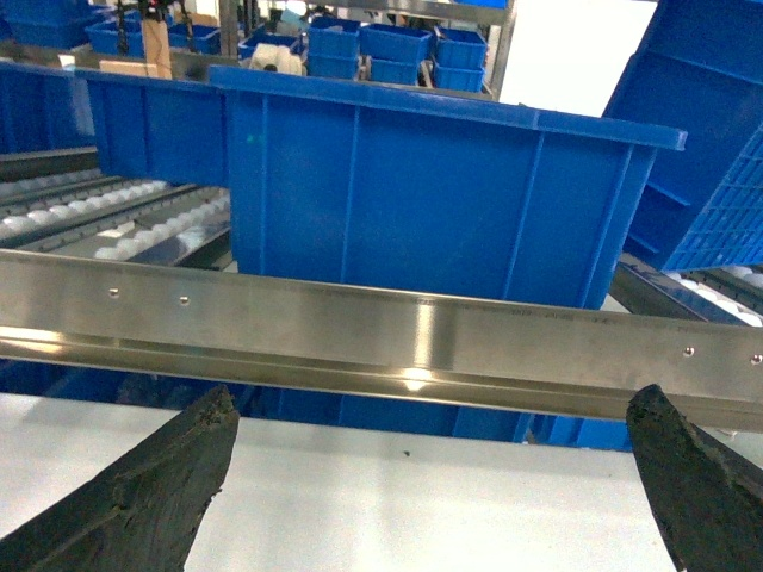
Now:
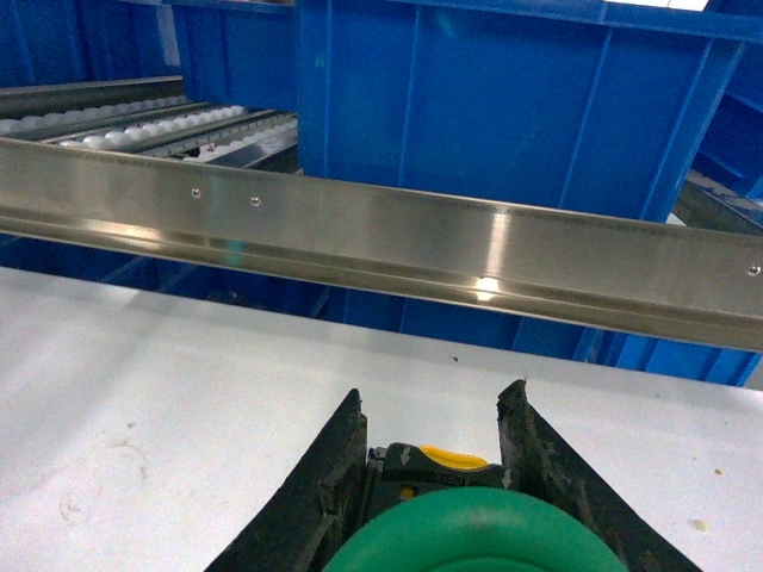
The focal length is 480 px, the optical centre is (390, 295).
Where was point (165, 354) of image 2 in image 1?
[72, 476]
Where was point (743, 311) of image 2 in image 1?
[682, 390]
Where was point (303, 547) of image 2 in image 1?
on the gripper
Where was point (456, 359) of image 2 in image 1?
[407, 453]
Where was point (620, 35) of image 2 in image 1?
[553, 139]
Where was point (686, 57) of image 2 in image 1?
[612, 159]
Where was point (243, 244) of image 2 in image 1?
[170, 346]
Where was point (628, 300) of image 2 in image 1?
[577, 385]
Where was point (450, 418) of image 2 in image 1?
[406, 525]
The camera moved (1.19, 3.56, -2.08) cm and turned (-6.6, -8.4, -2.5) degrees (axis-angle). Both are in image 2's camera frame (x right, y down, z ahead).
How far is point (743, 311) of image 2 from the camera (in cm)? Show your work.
Same point in image 1: (682, 390)
Lens distortion: small
Corrected for the turn = (682, 390) rotated by (6.6, 8.4, 2.5) degrees = (778, 356)
Shift in y = 356 − 311 = 45 px
Pixels from centre = 356 − 295 = 61 px
Depth = (focal length × move down − pixels from centre × move ahead) ÷ shift = (480 × 3.56 − 61 × (-2.08)) ÷ 45 = (1708.8 − (-126.88)) ÷ 45 = 1835.68 ÷ 45 = 40.8 cm
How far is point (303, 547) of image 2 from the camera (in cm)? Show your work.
Same point in image 1: it moves with the camera, so can't triangulate
Estimated depth ≈ 6.1 cm
